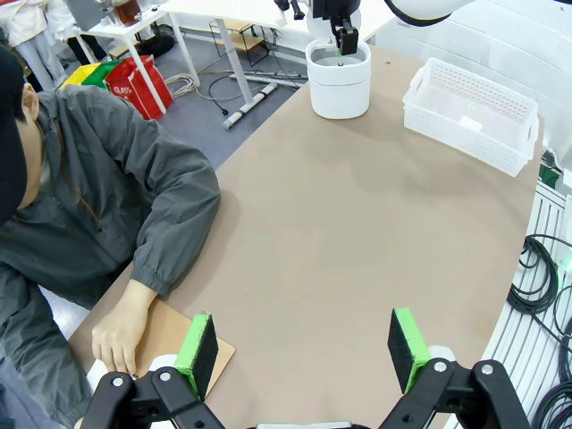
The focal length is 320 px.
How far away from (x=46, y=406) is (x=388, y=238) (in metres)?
0.643

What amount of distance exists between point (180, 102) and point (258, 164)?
6.519 ft

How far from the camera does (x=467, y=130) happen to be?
0.539 m

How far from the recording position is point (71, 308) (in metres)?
1.491

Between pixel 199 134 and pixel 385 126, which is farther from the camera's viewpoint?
pixel 199 134

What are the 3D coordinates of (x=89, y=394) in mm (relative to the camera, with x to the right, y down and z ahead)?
(-335, 302, 427)

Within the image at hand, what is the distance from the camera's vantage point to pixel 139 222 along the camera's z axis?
0.648m

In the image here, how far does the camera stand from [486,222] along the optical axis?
1.660 ft

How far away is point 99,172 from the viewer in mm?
526

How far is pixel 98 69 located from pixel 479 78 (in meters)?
2.558

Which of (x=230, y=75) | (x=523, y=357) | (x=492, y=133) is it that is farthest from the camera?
(x=230, y=75)

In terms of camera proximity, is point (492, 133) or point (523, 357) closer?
point (523, 357)

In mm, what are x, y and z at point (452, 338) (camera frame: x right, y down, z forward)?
(253, 180, 420)

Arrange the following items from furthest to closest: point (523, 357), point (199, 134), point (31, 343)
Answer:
point (199, 134), point (523, 357), point (31, 343)

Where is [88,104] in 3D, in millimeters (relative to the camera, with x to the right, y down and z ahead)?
(-349, -203, 475)

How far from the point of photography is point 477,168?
0.566 meters

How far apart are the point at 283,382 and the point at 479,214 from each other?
0.439 metres

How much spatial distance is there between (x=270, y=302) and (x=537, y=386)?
0.579 metres

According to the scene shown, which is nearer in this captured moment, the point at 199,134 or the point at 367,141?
the point at 367,141

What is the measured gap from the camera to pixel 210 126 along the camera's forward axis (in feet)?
6.914

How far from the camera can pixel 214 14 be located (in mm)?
1157

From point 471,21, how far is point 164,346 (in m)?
1.780

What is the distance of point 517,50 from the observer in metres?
1.113
